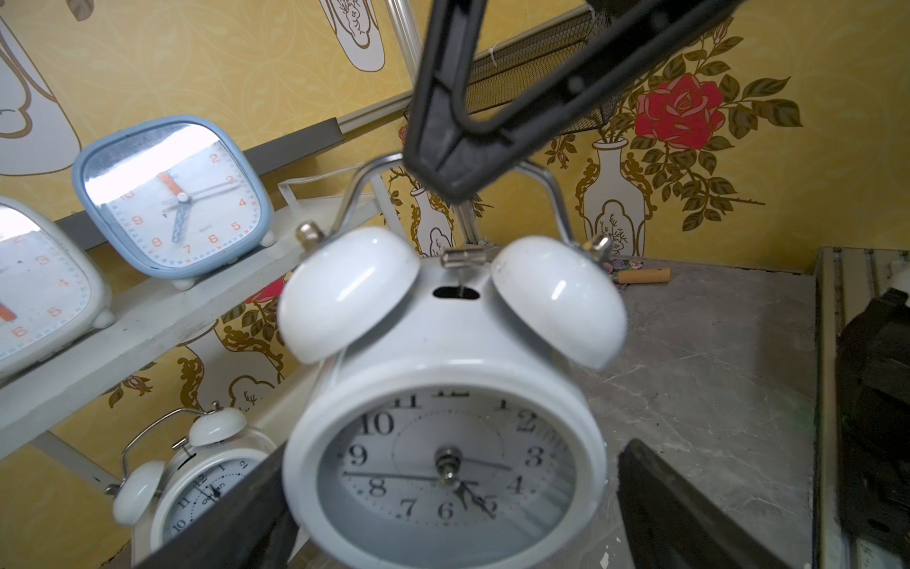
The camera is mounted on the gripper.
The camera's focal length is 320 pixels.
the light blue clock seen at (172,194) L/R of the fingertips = left
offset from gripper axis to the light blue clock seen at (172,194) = 19.1 centimetres left; 3.8 centimetres up
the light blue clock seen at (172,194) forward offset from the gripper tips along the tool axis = 15.0 centimetres
